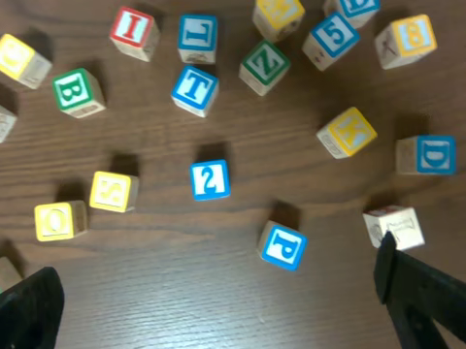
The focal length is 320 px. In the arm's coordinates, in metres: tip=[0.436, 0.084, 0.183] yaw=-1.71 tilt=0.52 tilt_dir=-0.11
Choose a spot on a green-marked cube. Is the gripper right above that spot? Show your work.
Green-marked cube: pixel (266, 64)
Where the gripper would land: (217, 230)
Gap right in the picture ≈ 0.040 m
Gap up in the picture ≈ 0.140 m
Picture right, in the arm's axes = (cos(yaw), sin(yaw)) = (cos(-1.71), sin(-1.71)) = (-0.139, -0.990)
Picture up, in the arm's axes = (-sin(yaw), cos(yaw)) = (0.990, -0.139)
Move = gap right · picture right + gap up · picture up = 0.040 · (-0.139, -0.990) + 0.140 · (0.990, -0.139) = (0.133, -0.059) m
New position = tip + move = (0.436, 0.084) + (0.133, -0.059) = (0.569, 0.025) m
Length of the move = √(0.133² + (-0.059)²) = 0.145 m
Lined up (within 0.02 m)? 0.145 ≥ 0.02, so no
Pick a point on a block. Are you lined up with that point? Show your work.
Block: pixel (406, 43)
Where the gripper would land: (217, 230)
Gap right in the picture ≈ 0.158 m
Gap up in the picture ≈ 0.158 m
Picture right, in the arm's axes = (cos(yaw), sin(yaw)) = (cos(-1.71), sin(-1.71)) = (-0.139, -0.990)
Picture up, in the arm's axes = (-sin(yaw), cos(yaw)) = (0.990, -0.139)
Move = gap right · picture right + gap up · picture up = 0.158 · (-0.139, -0.990) + 0.158 · (0.990, -0.139) = (0.134, -0.178) m
New position = tip + move = (0.436, 0.084) + (0.134, -0.178) = (0.570, -0.094) m
Length of the move = √(0.134² + (-0.178)²) = 0.223 m
Lined up (within 0.02 m)? 0.223 ≥ 0.02, so no
